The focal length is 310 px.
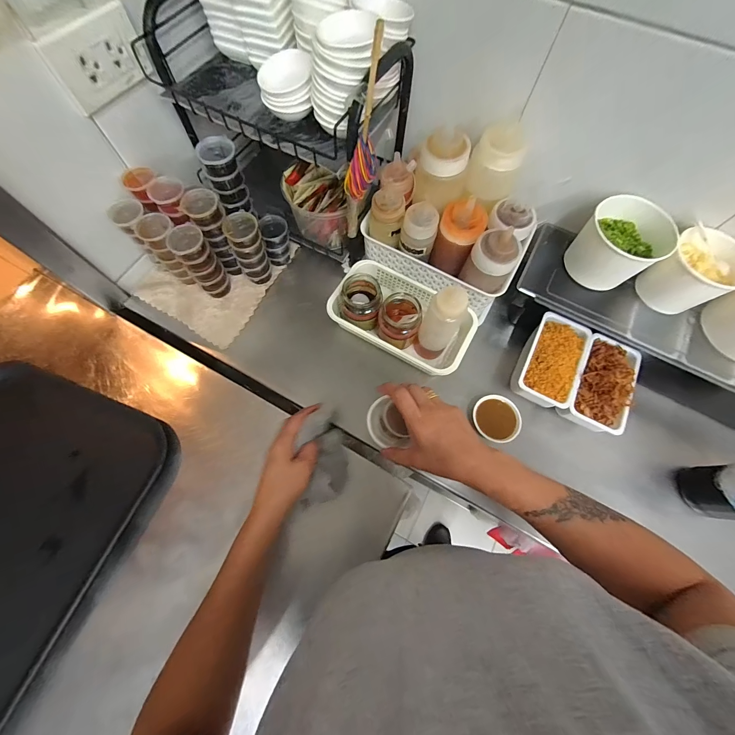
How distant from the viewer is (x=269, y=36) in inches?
16.27

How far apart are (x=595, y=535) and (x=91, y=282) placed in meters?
0.736

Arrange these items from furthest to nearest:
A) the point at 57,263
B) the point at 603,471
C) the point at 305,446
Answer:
1. the point at 603,471
2. the point at 57,263
3. the point at 305,446

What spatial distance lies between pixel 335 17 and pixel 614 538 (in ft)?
1.989

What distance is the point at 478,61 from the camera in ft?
1.329

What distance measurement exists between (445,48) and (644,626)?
63.0 centimetres

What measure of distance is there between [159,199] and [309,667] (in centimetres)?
57.7

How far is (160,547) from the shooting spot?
412 millimetres

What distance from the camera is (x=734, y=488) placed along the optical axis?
38.9 cm

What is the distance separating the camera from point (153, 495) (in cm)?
44.0

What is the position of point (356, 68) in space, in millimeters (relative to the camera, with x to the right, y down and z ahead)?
(-12, -328, 338)

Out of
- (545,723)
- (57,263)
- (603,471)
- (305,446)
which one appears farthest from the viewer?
(603,471)

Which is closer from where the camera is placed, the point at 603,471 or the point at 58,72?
the point at 58,72

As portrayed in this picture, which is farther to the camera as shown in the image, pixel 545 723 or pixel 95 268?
pixel 95 268

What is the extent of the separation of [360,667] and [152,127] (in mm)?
687

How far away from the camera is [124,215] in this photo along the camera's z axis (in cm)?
48.9

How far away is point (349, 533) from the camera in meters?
0.475

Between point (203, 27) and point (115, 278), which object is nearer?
point (203, 27)

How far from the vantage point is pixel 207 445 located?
1.539 ft

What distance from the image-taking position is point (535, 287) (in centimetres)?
47.4

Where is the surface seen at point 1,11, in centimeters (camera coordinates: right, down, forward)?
(-36.5, -35.5, 30.8)

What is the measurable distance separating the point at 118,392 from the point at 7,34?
1.395ft

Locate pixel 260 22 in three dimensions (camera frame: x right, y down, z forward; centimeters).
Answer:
(-13.8, -44.6, 39.9)
